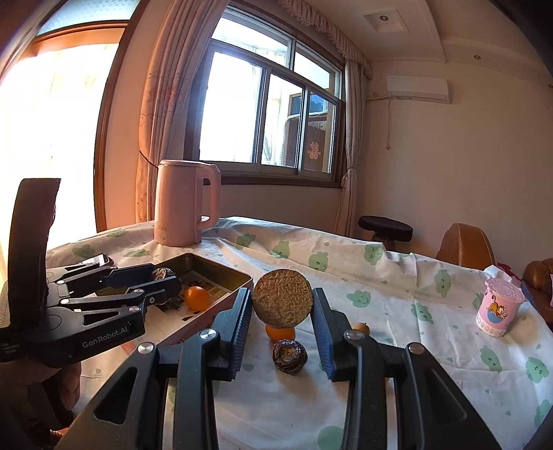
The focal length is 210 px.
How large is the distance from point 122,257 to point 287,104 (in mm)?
1853

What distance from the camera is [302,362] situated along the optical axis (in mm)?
193

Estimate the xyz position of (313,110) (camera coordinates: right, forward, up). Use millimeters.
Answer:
(362, 1926, 1350)

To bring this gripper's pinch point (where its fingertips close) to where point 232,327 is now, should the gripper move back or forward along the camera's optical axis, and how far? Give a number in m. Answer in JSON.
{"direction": "back", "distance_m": 0.045}

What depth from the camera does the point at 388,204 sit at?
2283 mm

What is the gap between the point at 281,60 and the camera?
1443 mm

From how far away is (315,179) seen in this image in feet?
6.82

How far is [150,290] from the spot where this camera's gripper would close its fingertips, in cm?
10.4

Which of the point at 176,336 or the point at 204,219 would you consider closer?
the point at 176,336

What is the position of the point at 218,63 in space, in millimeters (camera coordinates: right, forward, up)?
(-433, 1087, 1246)

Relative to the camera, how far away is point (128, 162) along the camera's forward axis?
86.2 cm

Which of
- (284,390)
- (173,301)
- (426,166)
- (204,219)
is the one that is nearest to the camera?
(284,390)

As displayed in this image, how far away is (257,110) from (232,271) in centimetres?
154.4

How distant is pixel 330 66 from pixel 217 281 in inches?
104.92

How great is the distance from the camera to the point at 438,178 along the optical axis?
5.858 feet

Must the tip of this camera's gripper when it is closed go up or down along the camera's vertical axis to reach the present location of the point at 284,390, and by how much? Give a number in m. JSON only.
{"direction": "down", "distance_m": 0.116}

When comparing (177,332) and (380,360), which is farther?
(177,332)

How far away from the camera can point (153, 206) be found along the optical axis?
0.97 metres

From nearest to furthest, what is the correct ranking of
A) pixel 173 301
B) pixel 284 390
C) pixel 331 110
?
1. pixel 284 390
2. pixel 173 301
3. pixel 331 110

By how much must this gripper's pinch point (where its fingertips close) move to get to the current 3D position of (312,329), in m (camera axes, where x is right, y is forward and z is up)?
(0.045, 0.142, -0.088)

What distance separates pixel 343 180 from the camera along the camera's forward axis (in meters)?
2.31

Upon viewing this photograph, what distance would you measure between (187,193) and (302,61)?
215.9 cm

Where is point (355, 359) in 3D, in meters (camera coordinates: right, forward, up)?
(0.029, 0.067, -0.045)

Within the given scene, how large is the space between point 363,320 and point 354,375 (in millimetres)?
260

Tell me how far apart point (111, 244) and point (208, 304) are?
1.175ft

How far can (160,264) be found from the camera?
0.31m

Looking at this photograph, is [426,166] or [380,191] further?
[380,191]
